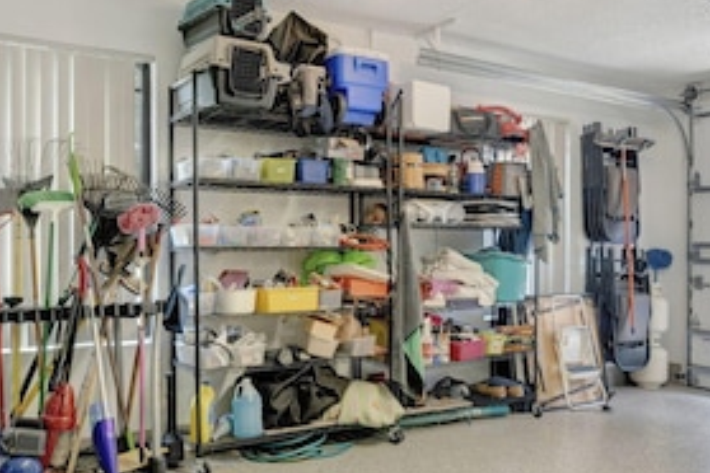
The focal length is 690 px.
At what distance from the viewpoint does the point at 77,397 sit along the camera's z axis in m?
3.50

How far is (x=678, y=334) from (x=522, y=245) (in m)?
2.26

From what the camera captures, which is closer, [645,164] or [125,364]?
[125,364]

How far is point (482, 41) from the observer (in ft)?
16.9

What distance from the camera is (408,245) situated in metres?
4.40

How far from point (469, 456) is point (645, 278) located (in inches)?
114

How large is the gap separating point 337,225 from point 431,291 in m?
0.85

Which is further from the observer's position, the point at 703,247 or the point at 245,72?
the point at 703,247

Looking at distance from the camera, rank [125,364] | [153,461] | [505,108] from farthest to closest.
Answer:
[505,108], [125,364], [153,461]

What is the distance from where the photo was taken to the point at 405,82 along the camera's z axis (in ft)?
14.8

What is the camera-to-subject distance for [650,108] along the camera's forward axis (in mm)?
6415

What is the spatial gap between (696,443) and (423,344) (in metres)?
1.76

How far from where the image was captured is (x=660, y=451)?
4.09 meters

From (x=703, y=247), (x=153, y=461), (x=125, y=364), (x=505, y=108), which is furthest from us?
(x=703, y=247)

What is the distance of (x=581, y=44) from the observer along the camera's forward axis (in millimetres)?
5160

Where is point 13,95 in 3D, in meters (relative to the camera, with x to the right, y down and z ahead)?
(-1.81, -0.76, 3.65)

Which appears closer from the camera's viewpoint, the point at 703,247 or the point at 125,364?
the point at 125,364

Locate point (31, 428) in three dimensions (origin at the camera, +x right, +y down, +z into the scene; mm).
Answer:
(-1483, 877, 3200)

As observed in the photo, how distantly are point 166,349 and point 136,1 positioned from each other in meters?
2.01

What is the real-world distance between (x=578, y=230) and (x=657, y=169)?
46.1 inches

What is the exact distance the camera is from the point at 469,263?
4948 millimetres

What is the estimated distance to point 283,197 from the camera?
179 inches

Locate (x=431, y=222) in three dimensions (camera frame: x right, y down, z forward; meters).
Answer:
(0.53, -0.10, 4.72)
